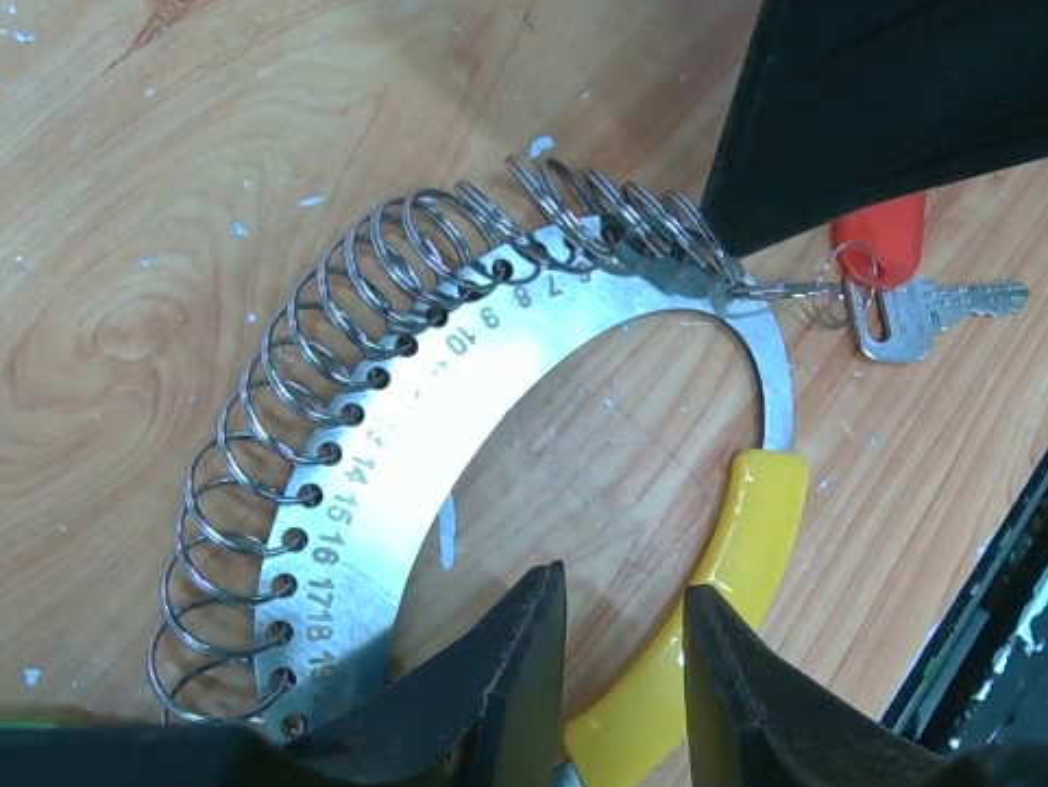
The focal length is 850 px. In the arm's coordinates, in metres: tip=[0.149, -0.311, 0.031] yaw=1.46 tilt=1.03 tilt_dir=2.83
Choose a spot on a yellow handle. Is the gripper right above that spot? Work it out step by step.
Yellow handle: at (726, 561)
Where the gripper would land: (586, 597)
Offset right in the picture ≈ 0.029 m
Offset up in the picture ≈ 0.008 m
Picture right, in the arm's axes = (cos(yaw), sin(yaw)) = (cos(1.46), sin(1.46)) = (0.111, 0.994)
Picture up, in the arm's axes = (-sin(yaw), cos(yaw)) = (-0.994, 0.111)
Move = offset right × picture right + offset up × picture up = 0.029 × (0.111, 0.994) + 0.008 × (-0.994, 0.111) = (-0.005, 0.030) m
Goal = tip + move = (0.149, -0.311) + (-0.005, 0.030) = (0.144, -0.281) m
Distance to move = √((-0.005)² + 0.030²) = 0.030 m
Lined up (within 0.02 m)? 0.030 ≥ 0.02, so no
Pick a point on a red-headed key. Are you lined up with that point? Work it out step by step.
Red-headed key: at (881, 245)
Where the gripper would land: (586, 597)
Offset right in the picture ≈ 0.065 m
Offset up in the picture ≈ 0.081 m
Picture right, in the arm's axes = (cos(yaw), sin(yaw)) = (cos(1.46), sin(1.46)) = (0.111, 0.994)
Picture up, in the arm's axes = (-sin(yaw), cos(yaw)) = (-0.994, 0.111)
Move = offset right × picture right + offset up × picture up = 0.065 × (0.111, 0.994) + 0.081 × (-0.994, 0.111) = (-0.073, 0.074) m
Goal = tip + move = (0.149, -0.311) + (-0.073, 0.074) = (0.076, -0.237) m
Distance to move = √((-0.073)² + 0.074²) = 0.104 m
Lined up (within 0.02 m)? 0.104 ≥ 0.02, so no
